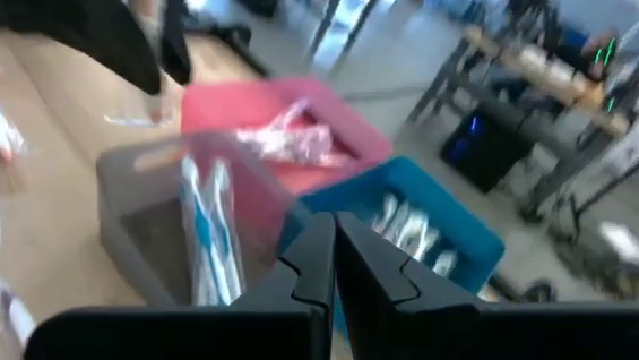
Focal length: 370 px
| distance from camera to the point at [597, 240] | 2776 millimetres |
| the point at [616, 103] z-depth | 2508 millimetres |
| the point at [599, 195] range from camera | 2925 millimetres |
